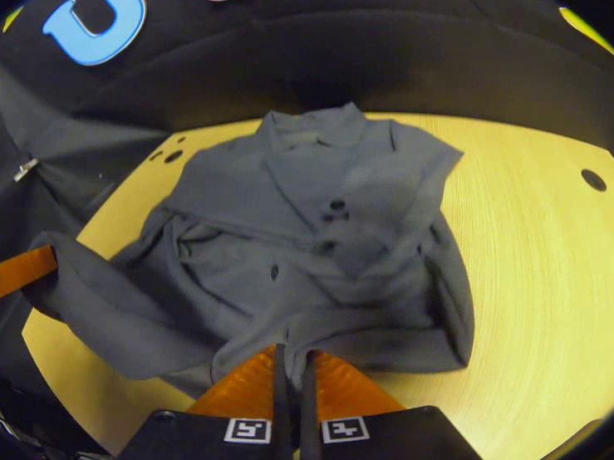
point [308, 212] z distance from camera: 31.6 centimetres
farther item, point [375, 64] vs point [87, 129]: point [87, 129]
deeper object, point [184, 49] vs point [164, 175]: point [164, 175]
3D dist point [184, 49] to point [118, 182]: 66.5 centimetres
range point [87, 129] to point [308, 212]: 85.5 centimetres
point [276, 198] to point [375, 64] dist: 30.5 centimetres
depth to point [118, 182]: 78.7 centimetres
